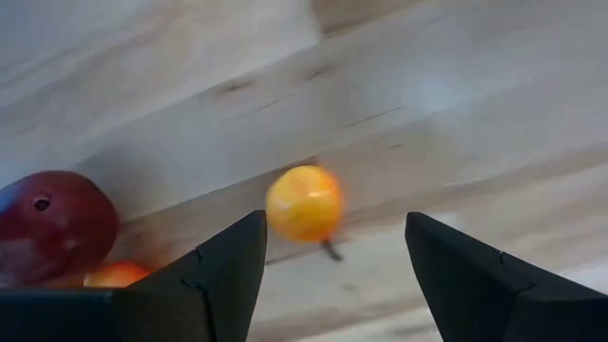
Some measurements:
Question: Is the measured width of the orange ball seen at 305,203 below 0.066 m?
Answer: Yep.

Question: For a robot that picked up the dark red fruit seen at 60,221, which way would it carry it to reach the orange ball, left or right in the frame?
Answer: Right.

